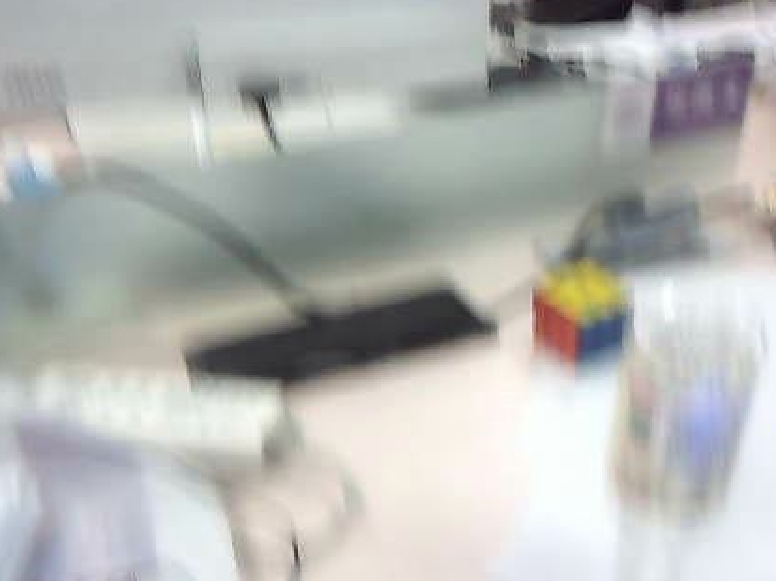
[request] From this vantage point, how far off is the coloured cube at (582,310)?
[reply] 66.5 cm
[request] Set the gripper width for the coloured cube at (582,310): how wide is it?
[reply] 7.3 cm
